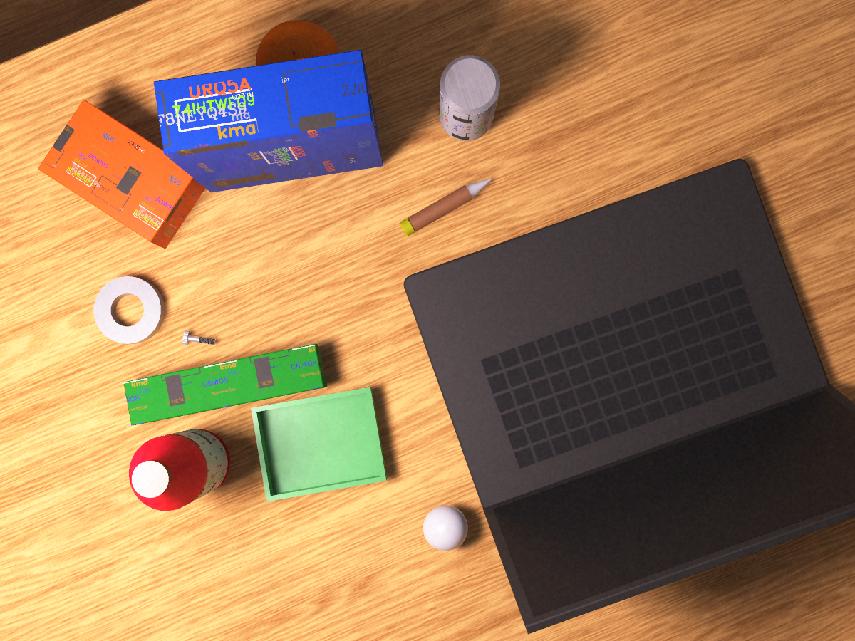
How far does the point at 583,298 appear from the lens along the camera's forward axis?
1.220 m

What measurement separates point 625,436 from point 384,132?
1.241 ft

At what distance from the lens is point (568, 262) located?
4.007 ft

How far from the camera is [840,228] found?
1.234 m

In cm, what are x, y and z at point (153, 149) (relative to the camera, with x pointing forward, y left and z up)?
(117.3, 25.5, 15.9)

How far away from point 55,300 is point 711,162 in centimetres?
65.7

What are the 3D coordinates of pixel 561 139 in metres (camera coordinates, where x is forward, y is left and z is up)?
(1.239, -0.131, 0.177)

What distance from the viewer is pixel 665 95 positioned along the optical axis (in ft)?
4.069

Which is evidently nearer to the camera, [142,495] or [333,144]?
[142,495]

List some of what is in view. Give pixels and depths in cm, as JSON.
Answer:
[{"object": "bottle", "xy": [178, 468], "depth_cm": 105.5}, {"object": "ball", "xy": [445, 528], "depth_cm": 118.0}]

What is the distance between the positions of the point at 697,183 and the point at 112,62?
0.586m

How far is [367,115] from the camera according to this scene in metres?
1.021

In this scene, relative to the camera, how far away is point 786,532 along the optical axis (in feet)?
3.307

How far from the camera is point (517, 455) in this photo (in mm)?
1213

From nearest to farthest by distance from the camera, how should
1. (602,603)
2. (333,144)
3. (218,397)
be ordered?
(602,603) < (333,144) < (218,397)

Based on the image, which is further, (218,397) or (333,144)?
(218,397)

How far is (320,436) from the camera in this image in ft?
4.016

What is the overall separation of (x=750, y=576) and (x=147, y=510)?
23.15 inches
